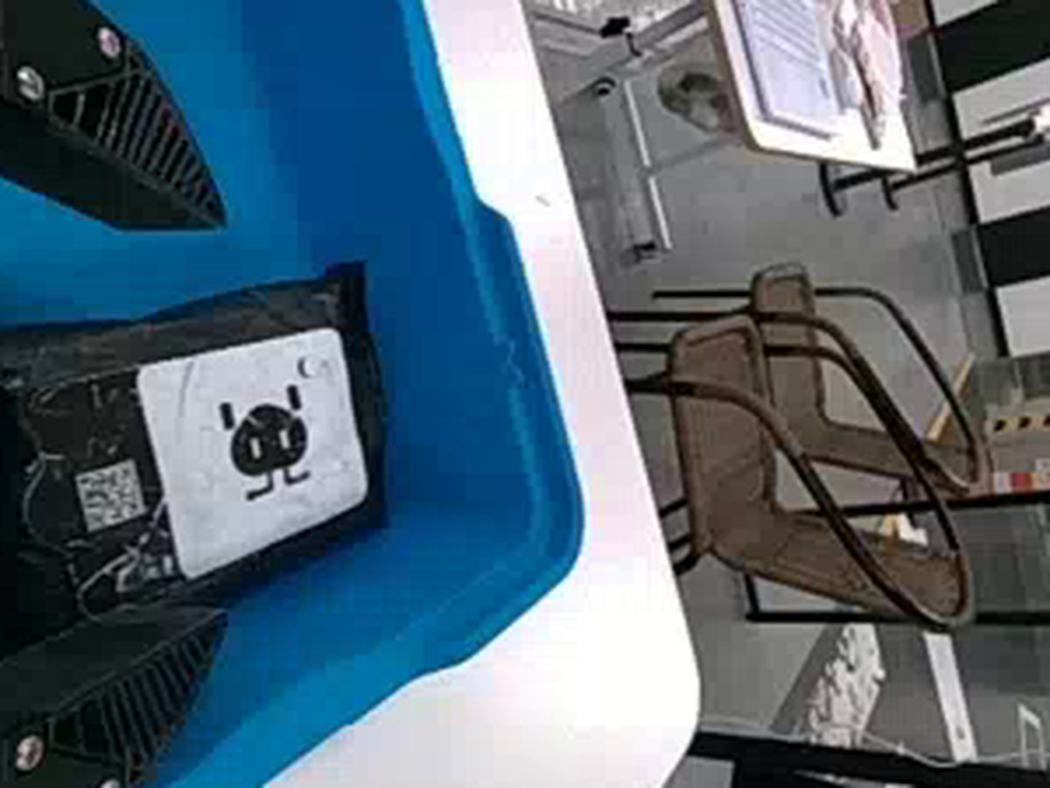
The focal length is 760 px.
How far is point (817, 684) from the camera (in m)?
2.755
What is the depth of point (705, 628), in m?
2.173
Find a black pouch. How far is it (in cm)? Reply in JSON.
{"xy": [127, 460], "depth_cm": 17.6}
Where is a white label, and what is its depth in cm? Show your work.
Pixel: (250, 415)
Edges: (235, 346), (278, 541)
Size in the image = √((278 − 235)² + (541 − 346)²) = 200 px
True size ≈ 5.5 cm
Distance from the camera = focal length × true size / size in the image = 760 × 5.5 / 200 = 20.9 cm
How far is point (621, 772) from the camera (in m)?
0.386
